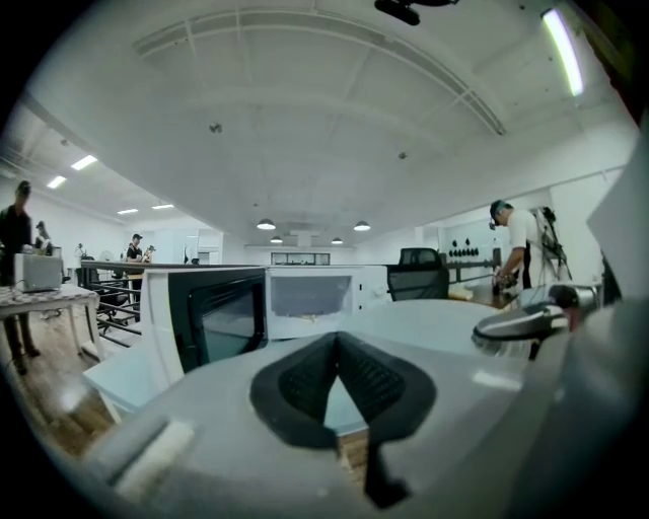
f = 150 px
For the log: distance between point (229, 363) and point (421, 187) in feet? approx. 14.5 ft
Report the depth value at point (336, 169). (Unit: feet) approx. 11.0 ft
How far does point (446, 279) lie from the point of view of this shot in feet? approx. 3.6 ft
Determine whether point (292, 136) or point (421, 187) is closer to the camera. point (292, 136)
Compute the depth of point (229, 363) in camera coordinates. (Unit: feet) approx. 0.2 ft
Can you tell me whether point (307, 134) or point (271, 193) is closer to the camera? point (307, 134)
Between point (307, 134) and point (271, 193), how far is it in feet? approx. 6.7 ft
